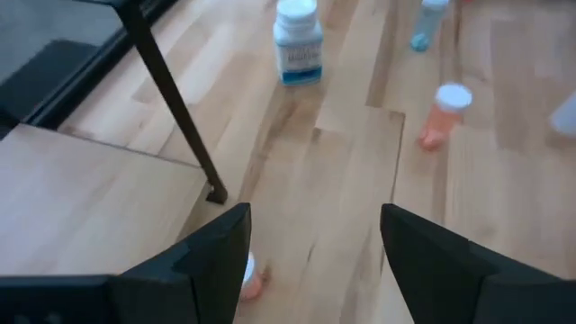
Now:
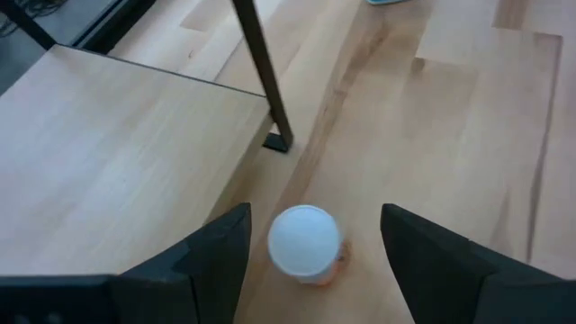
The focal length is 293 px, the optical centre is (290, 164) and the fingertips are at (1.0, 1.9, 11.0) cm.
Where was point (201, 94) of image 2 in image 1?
[153, 168]
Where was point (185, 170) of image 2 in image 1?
[146, 226]
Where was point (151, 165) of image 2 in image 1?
[119, 223]
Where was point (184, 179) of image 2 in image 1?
[146, 233]
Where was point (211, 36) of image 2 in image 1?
[157, 109]
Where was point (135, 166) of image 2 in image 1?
[104, 225]
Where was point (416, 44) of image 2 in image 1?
[315, 117]
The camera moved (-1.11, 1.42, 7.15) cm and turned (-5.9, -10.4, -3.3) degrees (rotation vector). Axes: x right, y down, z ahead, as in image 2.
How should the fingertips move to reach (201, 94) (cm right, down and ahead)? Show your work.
In image 1: (153, 168)
Lens distortion: small
Without the rotation = (153, 168) rotated by (5.9, 10.4, 3.3) degrees = (214, 132)
Parallax in y = 132 − 94 = 38 px
Pixels from centre = 132 − 164 = -32 px
Depth = (focal length × move down − pixels from centre × move ahead) / parallax = (293 × 1.42 − (-32) × 7.15) / 38 = (416.06 − (-228.8)) / 38 = 644.86 / 38 = 17.0 cm
Right of the camera = (x − centre x) × depth / focal length = (201 − 290) × 17.0 / 293 = -5.2 cm
Down from the camera = (y − centre y) × depth / focal length = (94 − 164) × 17.0 / 293 = -4.1 cm
From the fingertips = (right, down, depth) − fingertips = (-5.2, -4.1, 17.0) − (1.0, 1.9, 11.0) = (-6.2, -6.0, 6.0) cm
Is that point where the fingertips would close? no
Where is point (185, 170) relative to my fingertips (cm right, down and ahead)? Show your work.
In image 1: (146, 226)
Lens distortion: small, but the point shifts too little to triangulate reliably
Depth by eye ≈ 14.5 cm
Right of the camera = (x − centre x) × depth / focal length = (185 − 290) × 14.5 / 293 = -5.2 cm
Down from the camera = (y − centre y) × depth / focal length = (170 − 164) × 14.5 / 293 = 0.3 cm
From the fingertips = (right, down, depth) − fingertips = (-5.2, 0.3, 14.5) − (1.0, 1.9, 11.0) = (-6.2, -1.6, 3.5) cm
Is that point where the fingertips would close? no
